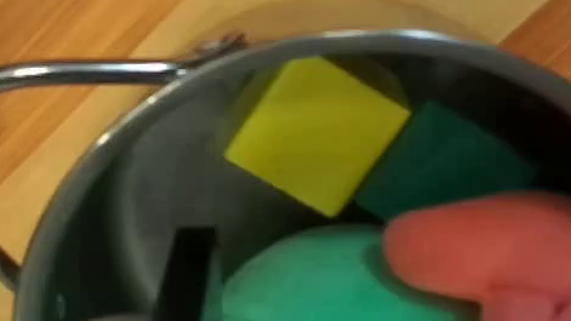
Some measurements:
how far apart the pink-red plush toy at <512, 252> and the yellow block at <324, 121>
Roughly is fine. Tell me briefly.
I'd say 5 cm.
need width of the yellow block at <324, 121>
Roughly is fine. Tell me briefly.
Something like 3 cm.
